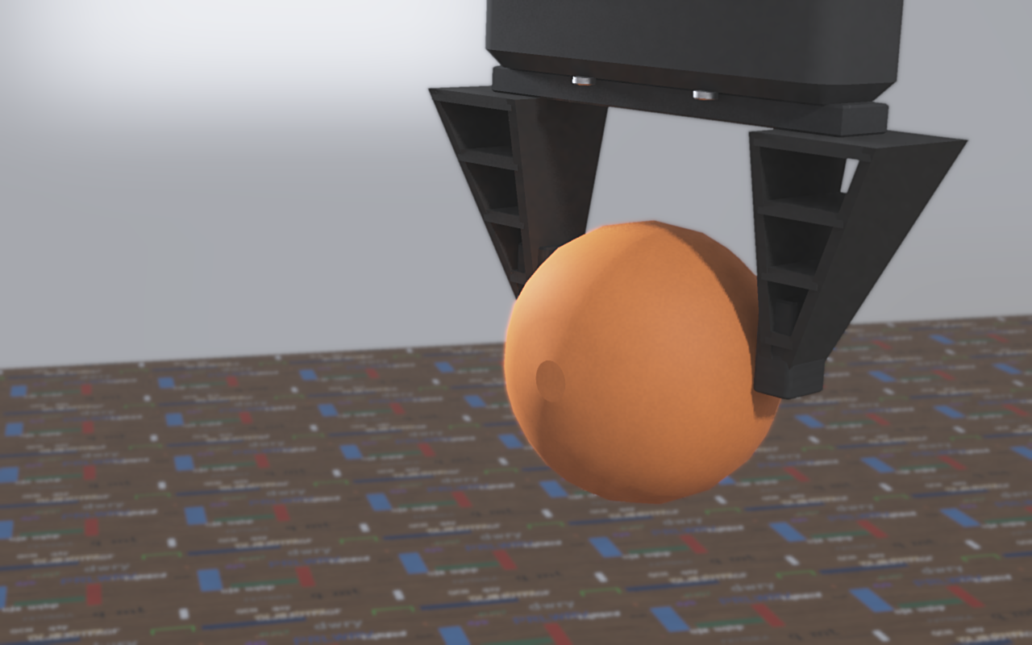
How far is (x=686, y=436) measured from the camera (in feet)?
1.137

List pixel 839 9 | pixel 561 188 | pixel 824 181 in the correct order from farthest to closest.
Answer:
pixel 561 188 → pixel 824 181 → pixel 839 9

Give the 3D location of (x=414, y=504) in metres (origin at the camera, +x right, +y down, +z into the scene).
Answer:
(-0.199, 0.357, 3.379)

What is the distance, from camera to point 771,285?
1.117 ft

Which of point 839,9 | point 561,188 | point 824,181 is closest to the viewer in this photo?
point 839,9

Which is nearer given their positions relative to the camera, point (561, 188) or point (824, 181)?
point (824, 181)

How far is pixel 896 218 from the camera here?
332mm

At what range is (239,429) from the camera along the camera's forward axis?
3.903 m

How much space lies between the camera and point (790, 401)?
163.67 inches

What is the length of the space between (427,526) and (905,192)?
296.3 cm

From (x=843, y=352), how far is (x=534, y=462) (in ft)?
4.384

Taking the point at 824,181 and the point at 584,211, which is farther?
the point at 584,211

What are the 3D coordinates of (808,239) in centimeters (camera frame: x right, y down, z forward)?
(5.9, -1.7, 34.6)

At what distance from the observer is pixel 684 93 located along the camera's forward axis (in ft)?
1.152

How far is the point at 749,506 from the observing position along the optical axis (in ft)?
11.062

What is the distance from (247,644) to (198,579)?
31.2 cm

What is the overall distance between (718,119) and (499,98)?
57 millimetres

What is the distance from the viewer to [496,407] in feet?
13.439

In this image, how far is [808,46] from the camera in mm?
321

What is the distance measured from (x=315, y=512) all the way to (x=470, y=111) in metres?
2.981

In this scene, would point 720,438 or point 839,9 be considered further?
point 720,438

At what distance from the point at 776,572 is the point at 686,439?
273.5 centimetres

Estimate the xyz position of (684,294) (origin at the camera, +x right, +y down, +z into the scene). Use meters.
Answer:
(0.034, -0.006, 0.346)
